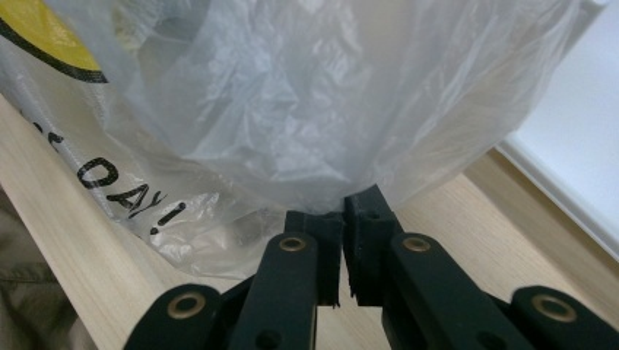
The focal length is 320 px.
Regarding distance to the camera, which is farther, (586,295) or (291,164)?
(586,295)

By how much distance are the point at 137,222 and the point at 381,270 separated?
0.394 feet

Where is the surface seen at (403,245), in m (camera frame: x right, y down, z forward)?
(0.021, 0.016, 0.070)

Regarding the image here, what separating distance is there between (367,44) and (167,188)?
0.339 ft

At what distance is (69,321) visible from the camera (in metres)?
0.19

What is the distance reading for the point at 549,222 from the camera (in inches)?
5.88

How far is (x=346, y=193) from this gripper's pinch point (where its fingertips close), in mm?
22

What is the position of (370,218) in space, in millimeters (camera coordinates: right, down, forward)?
(15, 11, 79)

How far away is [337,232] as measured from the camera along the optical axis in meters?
0.08

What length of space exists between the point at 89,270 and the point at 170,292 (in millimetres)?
145

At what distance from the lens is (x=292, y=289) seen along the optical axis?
0.06 m

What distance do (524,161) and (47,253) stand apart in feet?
0.85

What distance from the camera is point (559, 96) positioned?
167 millimetres

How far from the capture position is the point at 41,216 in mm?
182

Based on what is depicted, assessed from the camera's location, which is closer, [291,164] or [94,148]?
[291,164]

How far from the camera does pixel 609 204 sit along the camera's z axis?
0.15 meters

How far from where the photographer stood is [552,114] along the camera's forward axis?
0.17 metres

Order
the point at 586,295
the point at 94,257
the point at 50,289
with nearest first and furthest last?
1. the point at 586,295
2. the point at 94,257
3. the point at 50,289

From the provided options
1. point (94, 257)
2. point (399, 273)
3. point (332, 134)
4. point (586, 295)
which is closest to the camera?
point (399, 273)

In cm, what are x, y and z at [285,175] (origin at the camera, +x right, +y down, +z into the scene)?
(-0.7, 0.0, 8.9)

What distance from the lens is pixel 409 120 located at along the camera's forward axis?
92 millimetres

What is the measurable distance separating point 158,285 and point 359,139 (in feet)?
0.44

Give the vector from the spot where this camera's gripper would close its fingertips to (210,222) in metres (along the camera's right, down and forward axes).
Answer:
(-0.049, 0.013, 0.018)

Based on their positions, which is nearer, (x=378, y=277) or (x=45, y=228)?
(x=378, y=277)

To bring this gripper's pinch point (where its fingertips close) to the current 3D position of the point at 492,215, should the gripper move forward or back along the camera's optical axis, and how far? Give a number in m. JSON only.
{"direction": "forward", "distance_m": 0.041}

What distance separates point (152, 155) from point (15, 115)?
0.14 meters

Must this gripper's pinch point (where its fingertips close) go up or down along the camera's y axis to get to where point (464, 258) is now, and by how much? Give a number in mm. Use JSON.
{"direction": "down", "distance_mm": 33}
